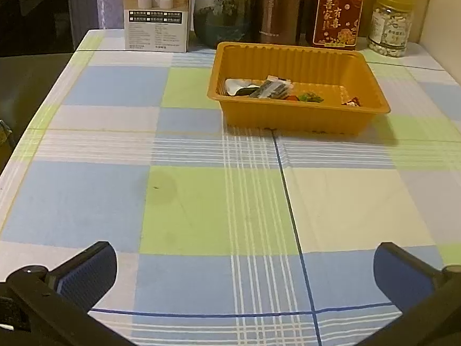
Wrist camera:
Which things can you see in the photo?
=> Orange basket, checked cloth, box, jars, red package, gripper fingers
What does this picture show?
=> A robot gripper's view of a table with a checked cloth, with a basket of small items and several containers toward the back.
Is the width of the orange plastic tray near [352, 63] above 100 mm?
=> yes
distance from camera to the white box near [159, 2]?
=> 736 mm
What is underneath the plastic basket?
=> A checked cloth
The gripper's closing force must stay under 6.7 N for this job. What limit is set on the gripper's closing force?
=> The closing force must stay under 6.7 N.
